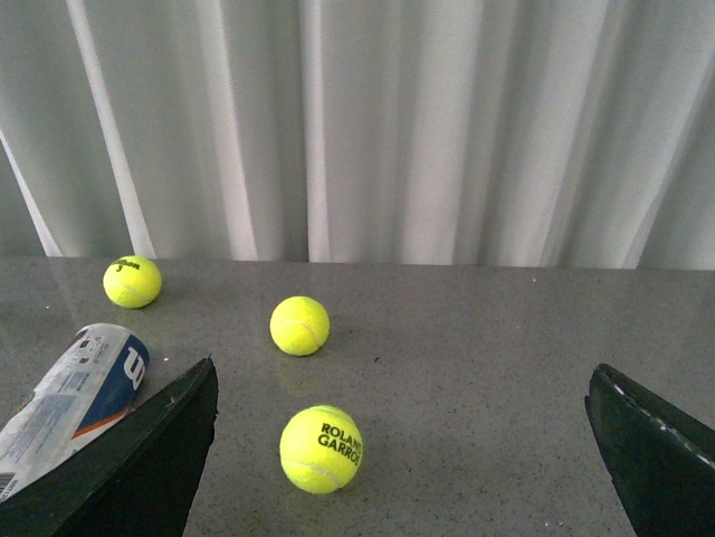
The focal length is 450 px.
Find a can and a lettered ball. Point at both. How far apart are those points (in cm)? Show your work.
Can: at (85, 392), depth: about 38.2 cm
Lettered ball: at (321, 441), depth: about 34.5 cm
Offset across the image: about 20.9 cm
Depth offset = 38.2 - 34.5 = 3.7 cm
Total distance = sqrt(offset across the image^2 + depth offset^2) = sqrt(20.9^2 + 3.7^2) = 21.2 cm
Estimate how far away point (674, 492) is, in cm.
7.5
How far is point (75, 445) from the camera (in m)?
0.345
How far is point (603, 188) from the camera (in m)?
0.700
